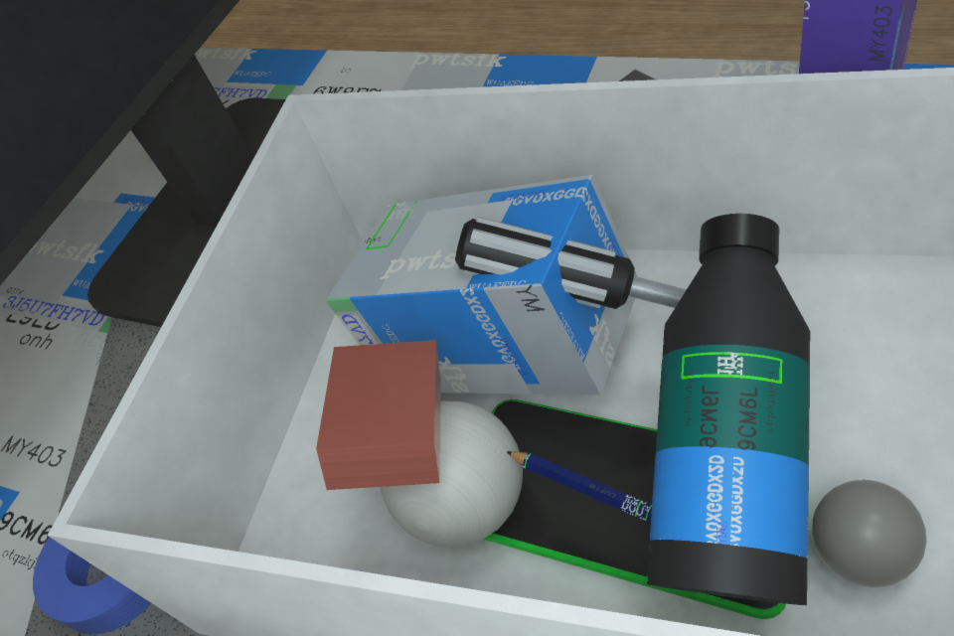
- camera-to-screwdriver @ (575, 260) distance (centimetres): 36
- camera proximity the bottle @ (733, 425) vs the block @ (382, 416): bottle
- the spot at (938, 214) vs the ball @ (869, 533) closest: ball @ (869, 533)
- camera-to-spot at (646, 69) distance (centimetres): 60
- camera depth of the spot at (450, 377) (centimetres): 43
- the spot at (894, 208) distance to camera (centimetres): 42
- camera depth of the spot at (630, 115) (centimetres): 41
